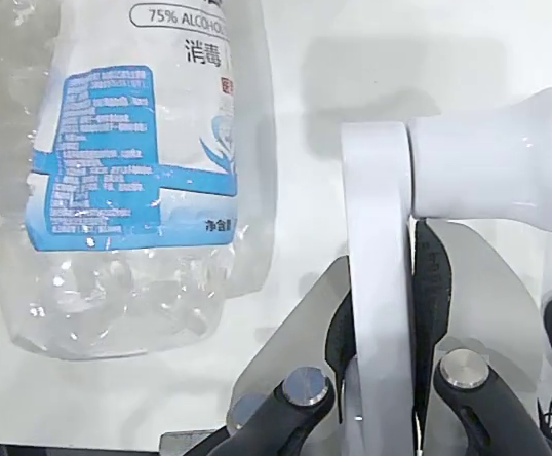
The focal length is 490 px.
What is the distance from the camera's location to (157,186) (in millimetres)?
140

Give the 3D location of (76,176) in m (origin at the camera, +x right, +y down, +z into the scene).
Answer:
(-0.051, -0.012, 0.140)

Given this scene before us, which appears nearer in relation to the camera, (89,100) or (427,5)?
(89,100)

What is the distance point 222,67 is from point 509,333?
10.6 centimetres

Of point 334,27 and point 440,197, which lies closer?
point 440,197

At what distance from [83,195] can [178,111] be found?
3.2cm

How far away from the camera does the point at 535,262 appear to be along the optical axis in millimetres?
168

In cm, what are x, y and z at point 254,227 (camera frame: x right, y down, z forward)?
(-1.0, 0.2, 18.6)

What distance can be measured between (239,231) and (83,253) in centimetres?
5.7

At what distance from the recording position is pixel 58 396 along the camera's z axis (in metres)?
0.216

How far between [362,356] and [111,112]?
0.089 metres

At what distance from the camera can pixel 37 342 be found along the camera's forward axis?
14.9cm

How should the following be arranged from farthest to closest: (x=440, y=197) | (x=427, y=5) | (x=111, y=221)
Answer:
(x=427, y=5)
(x=111, y=221)
(x=440, y=197)

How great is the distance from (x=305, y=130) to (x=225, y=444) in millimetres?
120

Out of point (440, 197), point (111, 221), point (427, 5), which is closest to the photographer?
point (440, 197)

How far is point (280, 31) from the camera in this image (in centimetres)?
17.5

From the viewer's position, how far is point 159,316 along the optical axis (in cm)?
15.2

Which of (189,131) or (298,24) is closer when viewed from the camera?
(189,131)

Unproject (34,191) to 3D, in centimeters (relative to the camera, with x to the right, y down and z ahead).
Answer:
(-6.1, -0.8, 14.2)

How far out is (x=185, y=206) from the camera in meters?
0.141

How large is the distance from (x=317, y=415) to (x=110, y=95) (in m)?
0.099

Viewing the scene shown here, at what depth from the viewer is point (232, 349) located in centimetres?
19.5

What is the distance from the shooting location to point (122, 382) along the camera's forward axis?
0.685 feet
